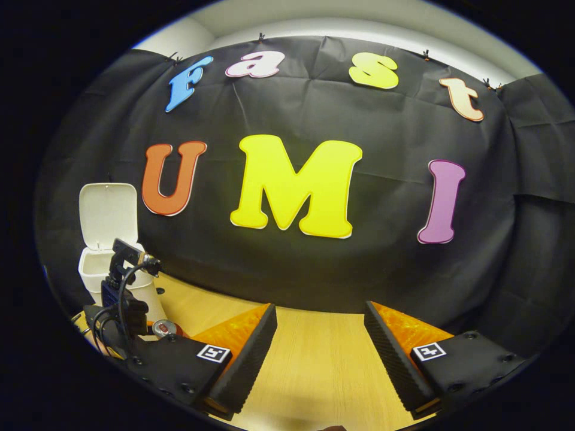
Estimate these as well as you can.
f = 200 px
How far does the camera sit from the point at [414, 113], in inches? ~19.9 inches
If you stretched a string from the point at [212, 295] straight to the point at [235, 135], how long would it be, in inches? ~28.8 inches
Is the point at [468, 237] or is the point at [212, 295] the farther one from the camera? the point at [212, 295]
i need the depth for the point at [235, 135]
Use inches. ~23.9 inches
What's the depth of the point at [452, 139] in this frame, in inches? ~18.2 inches
